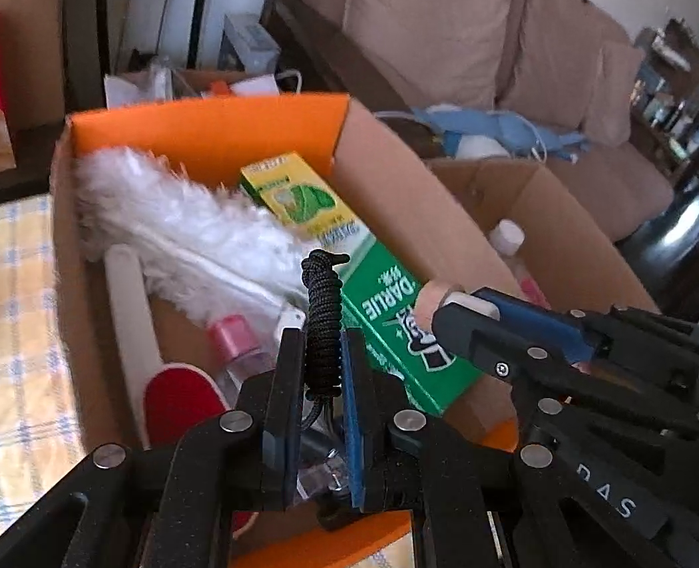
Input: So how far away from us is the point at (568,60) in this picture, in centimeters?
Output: Roughly 116.5 cm.
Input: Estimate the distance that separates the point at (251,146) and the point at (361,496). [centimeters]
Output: Estimated: 29.8 cm.
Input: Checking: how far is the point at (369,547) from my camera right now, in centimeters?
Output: 14.0 cm from the camera.
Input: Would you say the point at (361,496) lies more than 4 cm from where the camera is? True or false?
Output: true
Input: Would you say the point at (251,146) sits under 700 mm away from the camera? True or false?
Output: true
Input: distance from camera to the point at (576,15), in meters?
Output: Roughly 1.082 m from the viewpoint.
